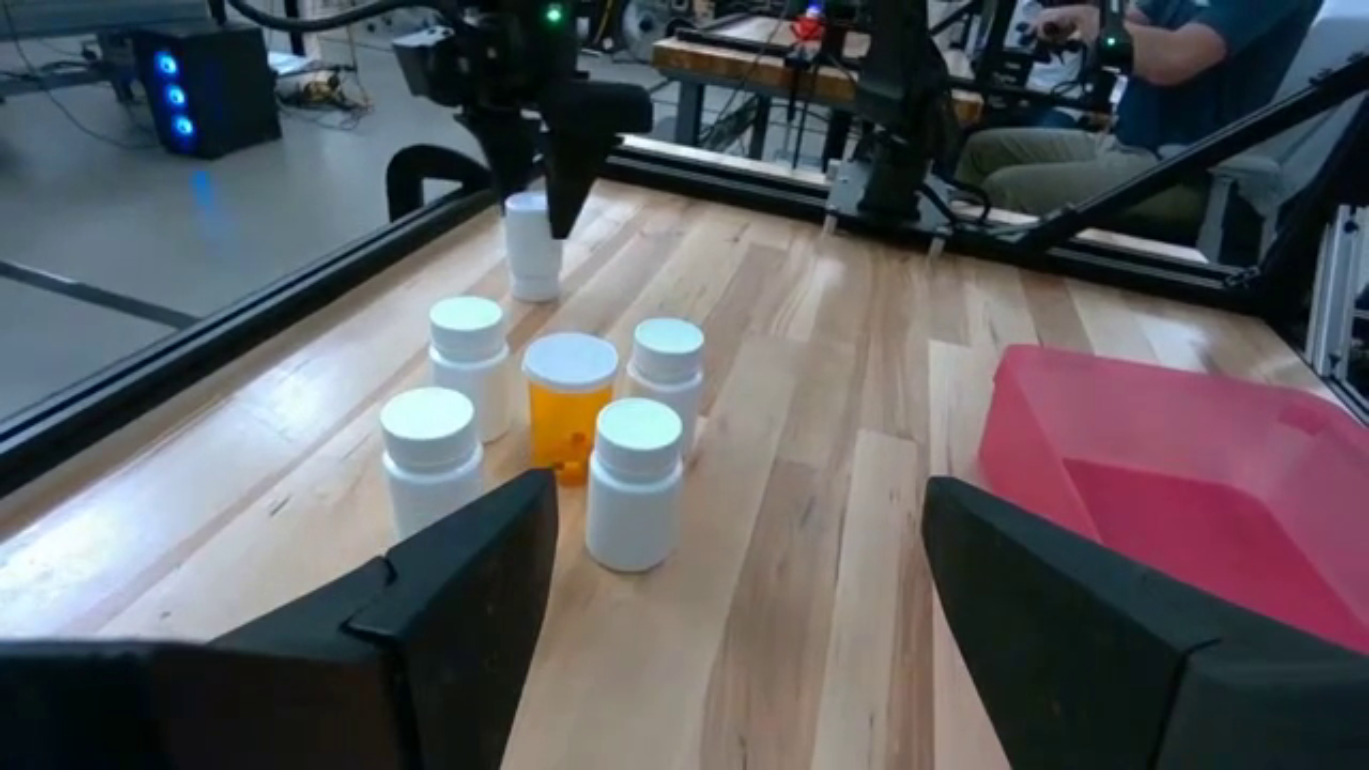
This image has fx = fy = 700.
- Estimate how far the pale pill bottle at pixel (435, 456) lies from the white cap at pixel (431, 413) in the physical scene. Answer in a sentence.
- The Euclidean distance from the white cap at pixel (431, 413) to the pale pill bottle at pixel (435, 456) measures 1.8 centimetres.
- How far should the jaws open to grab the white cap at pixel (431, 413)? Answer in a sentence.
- The real-world width of the white cap at pixel (431, 413) is close to 3.3 centimetres.
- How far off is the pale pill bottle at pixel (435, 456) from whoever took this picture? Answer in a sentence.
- Relative to the camera, the pale pill bottle at pixel (435, 456) sits at a depth of 26.9 centimetres.
